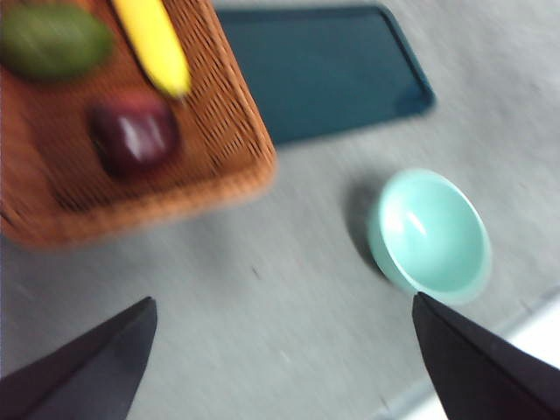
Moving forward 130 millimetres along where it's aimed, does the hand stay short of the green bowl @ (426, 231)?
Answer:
Yes.
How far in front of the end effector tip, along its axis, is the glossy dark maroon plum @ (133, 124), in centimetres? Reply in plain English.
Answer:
The glossy dark maroon plum @ (133, 124) lies ahead of the gripper tips, along the gripper axis, by 18.4 centimetres.
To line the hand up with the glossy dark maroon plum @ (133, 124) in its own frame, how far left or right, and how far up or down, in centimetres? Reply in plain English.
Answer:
The sideways and vertical offset from the gripper's axis to the glossy dark maroon plum @ (133, 124) is 11.1 centimetres to the left and 2.9 centimetres up.
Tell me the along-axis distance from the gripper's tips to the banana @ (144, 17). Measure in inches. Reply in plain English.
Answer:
Counting only the direction the gripper points, the banana @ (144, 17) is ahead of the jaw tips by 10.3 inches.
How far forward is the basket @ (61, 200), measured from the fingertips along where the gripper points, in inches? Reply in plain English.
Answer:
In the gripper's forward direction, the gap from the tips to the basket @ (61, 200) measures 7.1 inches.
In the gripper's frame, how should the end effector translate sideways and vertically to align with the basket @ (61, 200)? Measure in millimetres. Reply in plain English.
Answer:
Aligning the claw with the basket @ (61, 200) in the gripper's frame takes 172 millimetres to the left and 28 millimetres down.
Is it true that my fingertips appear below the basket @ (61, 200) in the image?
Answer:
Yes.
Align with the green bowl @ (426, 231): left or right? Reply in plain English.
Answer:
Relative to the gripper, the green bowl @ (426, 231) is on the right.
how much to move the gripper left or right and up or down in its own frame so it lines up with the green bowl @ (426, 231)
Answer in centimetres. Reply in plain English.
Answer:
To line the gripper up with the green bowl @ (426, 231) in its own frame, it should move 14.8 centimetres to the right and 9.9 centimetres down.
